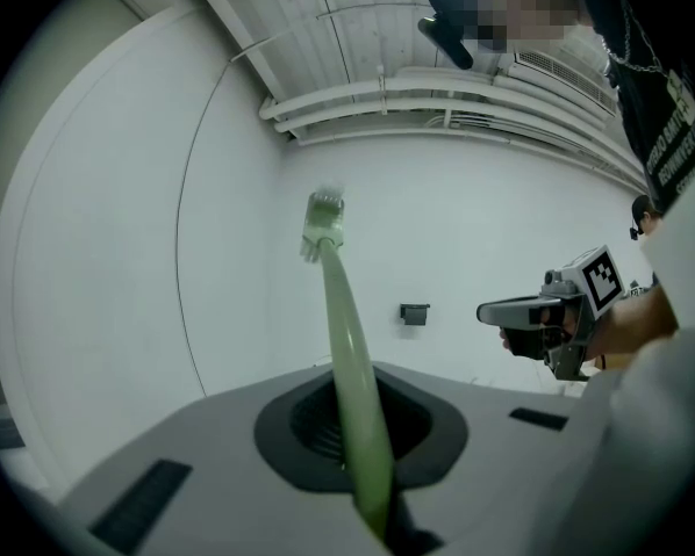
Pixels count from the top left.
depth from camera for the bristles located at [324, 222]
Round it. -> 19 centimetres.
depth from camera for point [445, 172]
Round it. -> 108 centimetres.
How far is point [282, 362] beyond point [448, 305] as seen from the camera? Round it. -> 23 centimetres.
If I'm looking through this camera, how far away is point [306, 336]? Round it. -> 122 centimetres.
